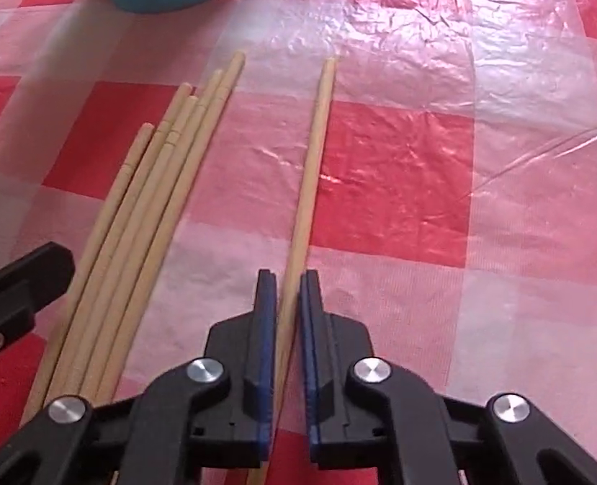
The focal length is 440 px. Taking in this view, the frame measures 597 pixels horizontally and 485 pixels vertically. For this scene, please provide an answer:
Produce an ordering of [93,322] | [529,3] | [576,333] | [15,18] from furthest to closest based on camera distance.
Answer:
1. [15,18]
2. [529,3]
3. [93,322]
4. [576,333]

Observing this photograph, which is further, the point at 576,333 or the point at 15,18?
the point at 15,18

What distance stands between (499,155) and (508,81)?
0.035 metres

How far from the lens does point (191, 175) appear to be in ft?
0.508

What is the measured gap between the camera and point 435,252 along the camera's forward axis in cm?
13.3

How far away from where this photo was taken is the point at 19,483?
0.055 m

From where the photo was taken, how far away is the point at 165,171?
0.515ft

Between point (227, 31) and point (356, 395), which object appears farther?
point (227, 31)

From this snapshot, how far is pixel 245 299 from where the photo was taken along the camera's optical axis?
0.137 m

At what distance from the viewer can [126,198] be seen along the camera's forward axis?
0.508 ft

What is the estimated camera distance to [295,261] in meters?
0.138

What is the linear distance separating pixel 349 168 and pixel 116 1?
0.157m

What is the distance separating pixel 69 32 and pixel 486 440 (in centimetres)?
25.3

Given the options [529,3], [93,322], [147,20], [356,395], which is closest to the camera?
[356,395]

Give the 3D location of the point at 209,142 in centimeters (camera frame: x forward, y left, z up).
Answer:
(15.9, 3.3, 3.7)

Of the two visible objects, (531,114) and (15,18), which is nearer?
(531,114)

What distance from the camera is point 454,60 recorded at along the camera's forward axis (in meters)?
0.156

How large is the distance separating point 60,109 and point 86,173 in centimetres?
4.4

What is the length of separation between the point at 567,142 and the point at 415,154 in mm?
59

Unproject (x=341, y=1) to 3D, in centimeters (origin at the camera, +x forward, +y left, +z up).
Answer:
(17.7, -2.0, 10.7)

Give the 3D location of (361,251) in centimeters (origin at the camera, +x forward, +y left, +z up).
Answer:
(13.7, -1.9, -0.3)

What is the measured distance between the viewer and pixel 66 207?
0.158m

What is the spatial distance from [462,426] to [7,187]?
0.193m
